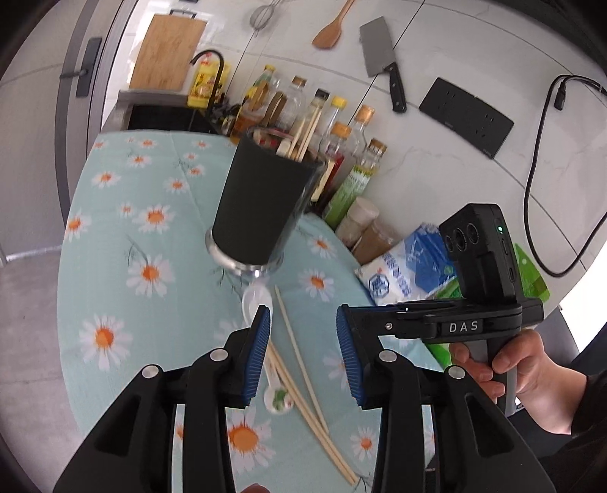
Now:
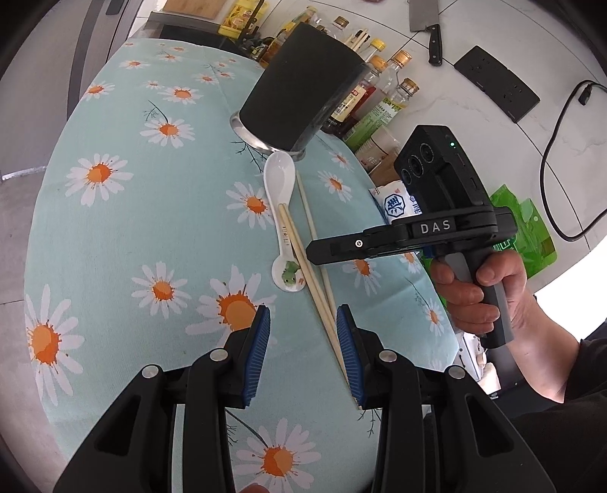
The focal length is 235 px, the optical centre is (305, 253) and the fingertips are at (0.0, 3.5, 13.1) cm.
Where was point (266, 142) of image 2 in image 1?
[242, 262]
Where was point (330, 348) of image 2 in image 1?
[321, 448]
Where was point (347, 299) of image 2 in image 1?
[334, 403]
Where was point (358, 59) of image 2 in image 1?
[311, 167]
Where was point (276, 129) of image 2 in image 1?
[249, 245]
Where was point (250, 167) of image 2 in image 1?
[231, 298]
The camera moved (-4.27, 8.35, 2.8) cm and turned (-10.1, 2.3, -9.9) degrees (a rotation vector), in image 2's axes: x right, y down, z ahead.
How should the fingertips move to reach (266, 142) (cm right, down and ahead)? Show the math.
In image 1: (242, 262)
Lens distortion: too large to triangulate
Depth by eye: about 26.5 cm
Right of the camera: about -4.7 cm
Down from the camera: about -13.8 cm
From the fingertips = (right, down, depth) - fingertips = (-4.7, -13.8, 26.5) - (0.0, 3.5, 13.1) = (-4.7, -17.3, 13.4) cm
Between the fingers? no
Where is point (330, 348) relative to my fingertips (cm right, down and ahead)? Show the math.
In image 1: (321, 448)
Lens distortion: too large to triangulate
Depth by eye: about 17.7 cm
Right of the camera: about 2.0 cm
Down from the camera: about 7.6 cm
From the fingertips = (right, down, depth) - fingertips = (2.0, 7.6, 17.7) - (0.0, 3.5, 13.1) = (2.0, 4.1, 4.6) cm
Between the fingers? no
